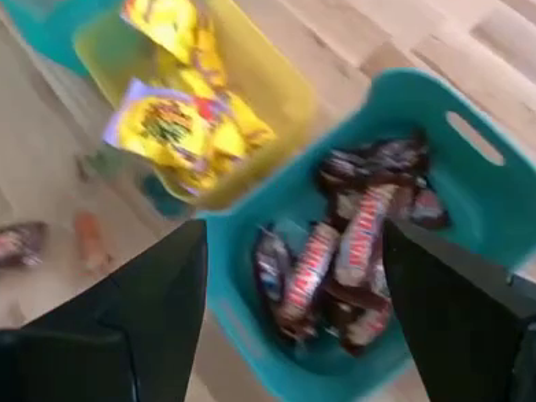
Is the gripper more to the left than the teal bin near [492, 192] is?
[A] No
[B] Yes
B
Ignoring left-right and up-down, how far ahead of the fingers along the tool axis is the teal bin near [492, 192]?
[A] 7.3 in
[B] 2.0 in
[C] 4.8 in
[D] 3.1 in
A
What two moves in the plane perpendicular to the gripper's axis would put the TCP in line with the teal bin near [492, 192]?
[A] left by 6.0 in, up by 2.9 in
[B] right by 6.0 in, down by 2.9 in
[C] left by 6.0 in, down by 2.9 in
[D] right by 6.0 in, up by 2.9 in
B
